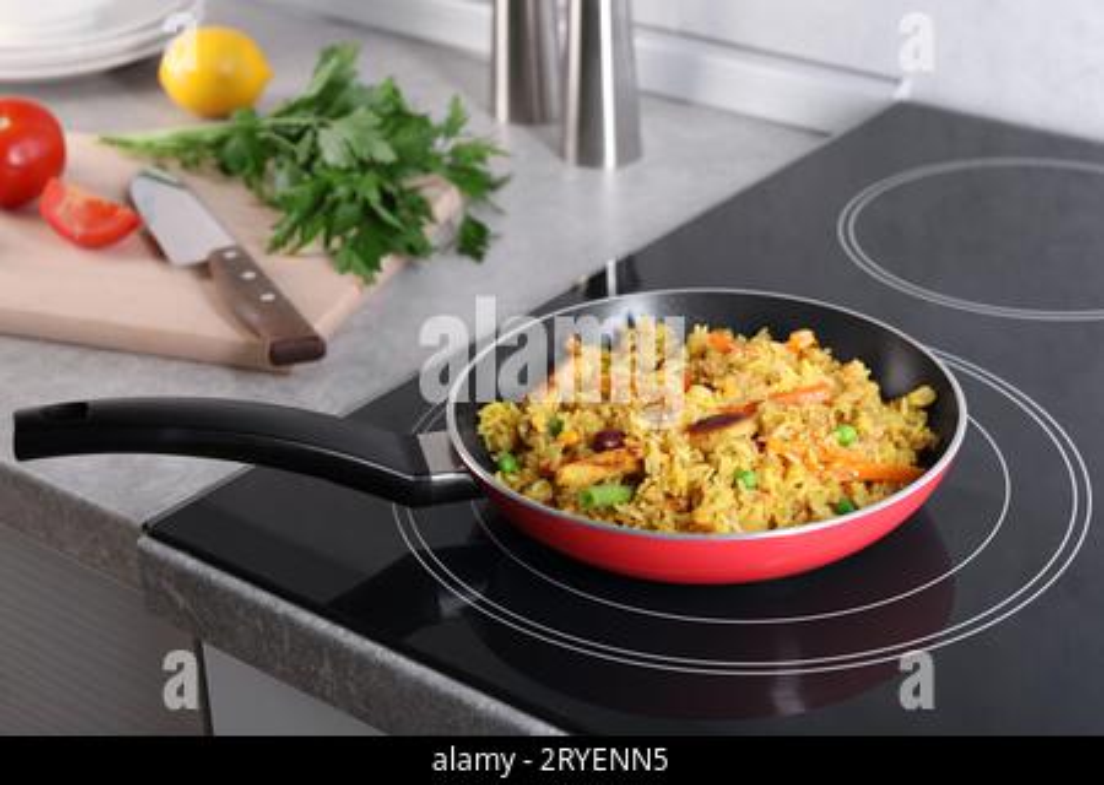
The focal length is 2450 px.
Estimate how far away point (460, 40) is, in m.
1.814
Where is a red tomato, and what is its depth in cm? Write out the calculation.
Location: (84, 214)
Edge pixels: (40, 199), (131, 231)
Size in pixels = √((131 - 40)² + (231 - 199)²) = 96 px
True size ≈ 5.8 cm
Distance = focal length × true size / size in pixels = 2450 × 5.8 / 96 = 148.0 cm
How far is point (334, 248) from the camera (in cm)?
146.6
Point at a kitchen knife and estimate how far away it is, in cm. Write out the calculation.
Location: (224, 266)
Edge pixels: (138, 175), (312, 359)
Size in pixels = √((312 - 138)² + (359 - 175)²) = 253 px
True size ≈ 14.8 cm
Distance = focal length × true size / size in pixels = 2450 × 14.8 / 253 = 143.3 cm
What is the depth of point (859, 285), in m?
1.429
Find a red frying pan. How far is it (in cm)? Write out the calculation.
Location: (472, 467)
Edge pixels: (15, 445), (958, 445)
Size in pixels = 958 - 15 = 943 px
True size ≈ 44.8 cm
Distance = focal length × true size / size in pixels = 2450 × 44.8 / 943 = 116.4 cm
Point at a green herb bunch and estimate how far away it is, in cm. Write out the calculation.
Location: (344, 168)
Edge pixels: (104, 138), (496, 187)
Size in pixels = √((496 - 104)² + (187 - 138)²) = 395 px
True size ≈ 24.5 cm
Distance = focal length × true size / size in pixels = 2450 × 24.5 / 395 = 152.0 cm
